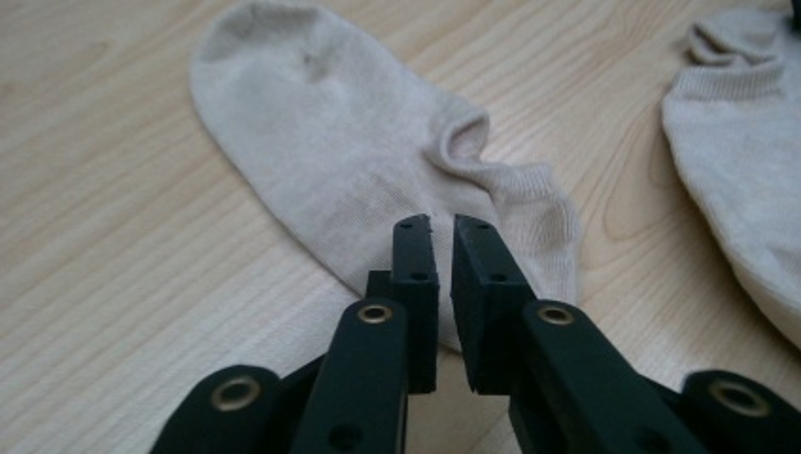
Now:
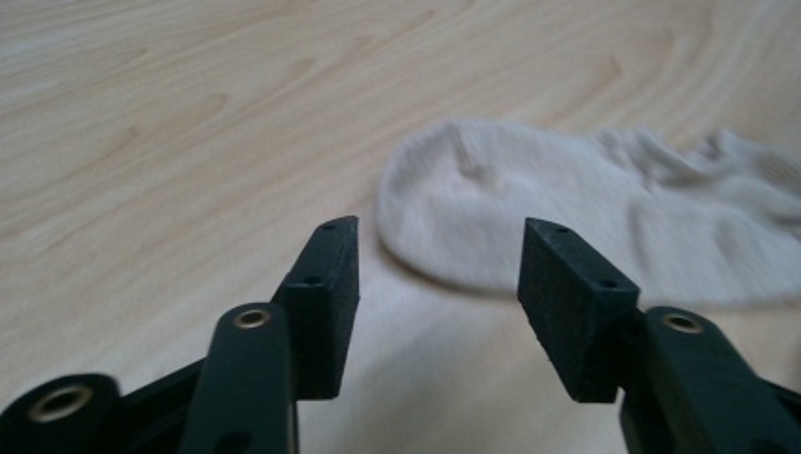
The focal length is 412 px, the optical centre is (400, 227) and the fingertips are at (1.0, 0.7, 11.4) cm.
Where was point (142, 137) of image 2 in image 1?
[18, 91]
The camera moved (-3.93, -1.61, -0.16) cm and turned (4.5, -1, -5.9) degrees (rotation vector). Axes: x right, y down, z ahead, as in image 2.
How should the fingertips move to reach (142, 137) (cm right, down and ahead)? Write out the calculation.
In image 1: (18, 91)
Lens distortion: small
With the camera's turn undone = (18, 91) rotated by (-4.5, 1, 5.9) degrees = (54, 92)
Parallax in x = 54 - 142 = -88 px
Pixels from centre = 54 - 400 = -346 px
Depth = (focal length * move right - pixels from centre * move ahead) / parallax = (412 * (-3.93) - (-346) * (-0.16)) / (-88) = (-1619.16 - 55.36) / (-88) = -1674.52 / (-88) = 19.0 cm
Right of the camera = (x - centre x) * depth / focal length = (142 - 400) * 19.0 / 412 = -11.9 cm
Down from the camera = (y - centre y) * depth / focal length = (137 - 227) * 19.0 / 412 = -4.2 cm
Offset = (right, down, depth) - fingertips = (-11.9, -4.2, 19.0) - (1.0, 0.7, 11.4) = (-12.9, -4.9, 7.6) cm
Would closing now pinch that exact spot? no
